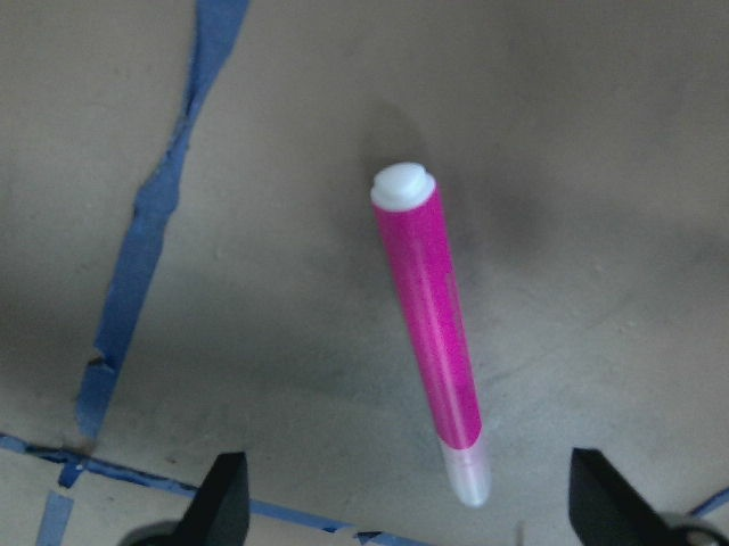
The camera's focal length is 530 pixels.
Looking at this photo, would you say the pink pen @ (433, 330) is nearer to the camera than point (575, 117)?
No
